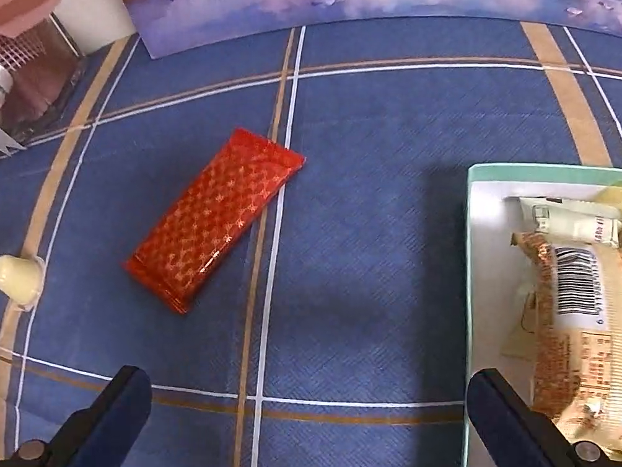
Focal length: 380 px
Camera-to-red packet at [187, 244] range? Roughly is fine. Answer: 22 centimetres
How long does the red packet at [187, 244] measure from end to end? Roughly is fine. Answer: 12 centimetres
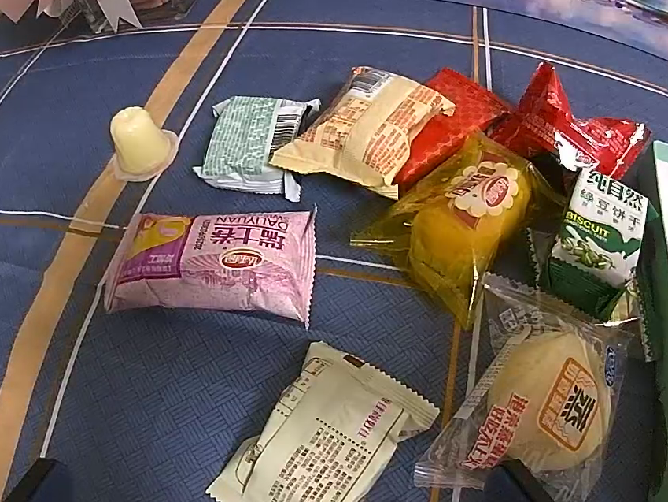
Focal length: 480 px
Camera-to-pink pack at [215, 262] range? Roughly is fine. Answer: 21 centimetres
